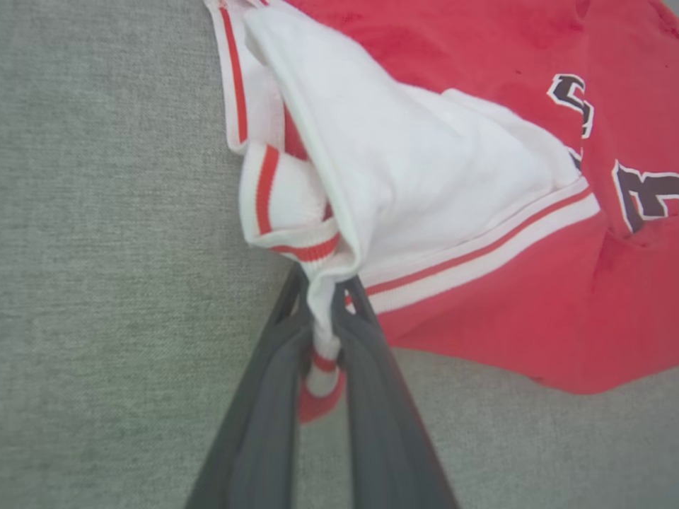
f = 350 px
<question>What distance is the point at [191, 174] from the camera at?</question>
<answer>approximately 0.133 m</answer>
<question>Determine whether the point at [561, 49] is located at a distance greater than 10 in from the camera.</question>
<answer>no</answer>
